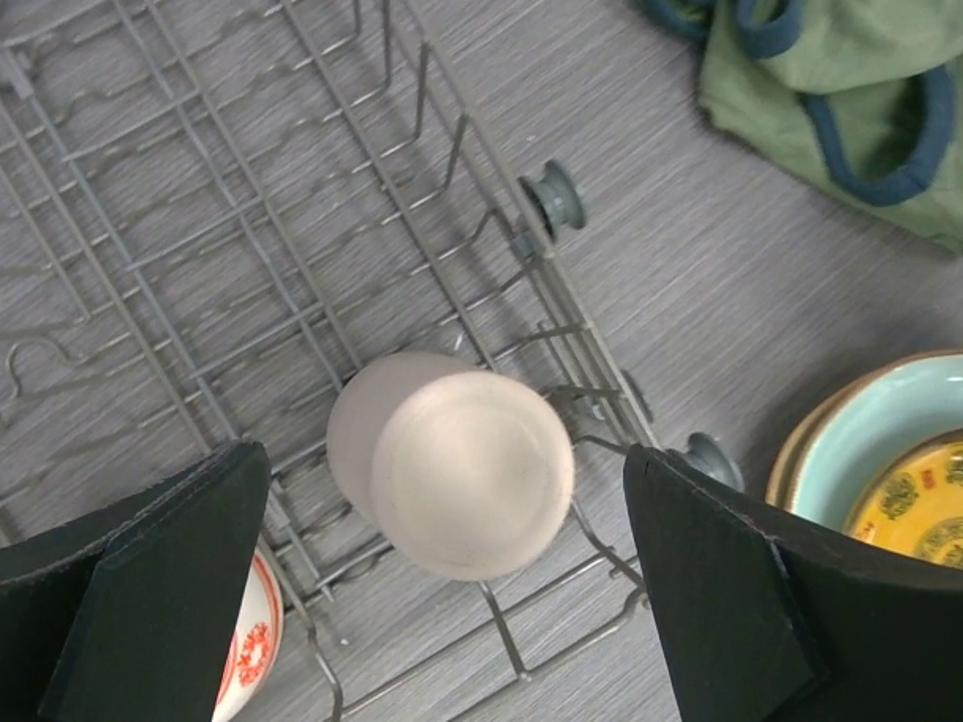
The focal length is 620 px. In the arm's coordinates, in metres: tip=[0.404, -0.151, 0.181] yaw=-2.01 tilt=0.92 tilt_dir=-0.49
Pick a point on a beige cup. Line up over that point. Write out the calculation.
Beige cup: at (451, 455)
Going straight down, the gripper lands at: (438, 447)
Offset right in the image ~ 0.004 m
Offset up in the image ~ -0.001 m
Image right, in the arm's axes = (cos(yaw), sin(yaw)) = (cos(-2.01), sin(-2.01)) = (-0.425, -0.905)
Image up, in the arm's axes = (-sin(yaw), cos(yaw)) = (0.905, -0.425)
Move = offset right * image right + offset up * image up = 0.004 * (-0.425, -0.905) + (-0.001) * (0.905, -0.425) = (-0.003, -0.003) m
Goal = tip + move = (0.404, -0.151) + (-0.003, -0.003) = (0.401, -0.154) m
Distance to move = sqrt((-0.003)**2 + (-0.003)**2) = 0.004 m
Already lined up (within 0.02 m)? 0.004 < 0.02, so yes
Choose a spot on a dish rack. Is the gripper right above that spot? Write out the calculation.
Dish rack: at (198, 234)
Going straight down, the gripper lands at: (438, 447)
Offset right in the image ~ -0.106 m
Offset up in the image ~ 0.093 m
Image right, in the arm's axes = (cos(yaw), sin(yaw)) = (cos(-2.01), sin(-2.01)) = (-0.425, -0.905)
Image up, in the arm's axes = (-sin(yaw), cos(yaw)) = (0.905, -0.425)
Move = offset right * image right + offset up * image up = -0.106 * (-0.425, -0.905) + 0.093 * (0.905, -0.425) = (0.129, 0.056) m
Goal = tip + move = (0.404, -0.151) + (0.129, 0.056) = (0.533, -0.095) m
Distance to move = sqrt(0.129**2 + 0.056**2) = 0.141 m
Lined up (within 0.02 m)? 0.141 >= 0.02, so no
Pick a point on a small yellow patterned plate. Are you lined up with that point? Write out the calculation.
Small yellow patterned plate: at (908, 514)
Going straight down, the gripper lands at: (438, 447)
Offset right in the image ~ 0.244 m
Offset up in the image ~ -0.042 m
Image right, in the arm's axes = (cos(yaw), sin(yaw)) = (cos(-2.01), sin(-2.01)) = (-0.425, -0.905)
Image up, in the arm's axes = (-sin(yaw), cos(yaw)) = (0.905, -0.425)
Move = offset right * image right + offset up * image up = 0.244 * (-0.425, -0.905) + (-0.042) * (0.905, -0.425) = (-0.142, -0.203) m
Goal = tip + move = (0.404, -0.151) + (-0.142, -0.203) = (0.262, -0.354) m
Distance to move = sqrt((-0.142)**2 + (-0.203)**2) = 0.248 m
Lined up (within 0.02 m)? 0.248 >= 0.02, so no
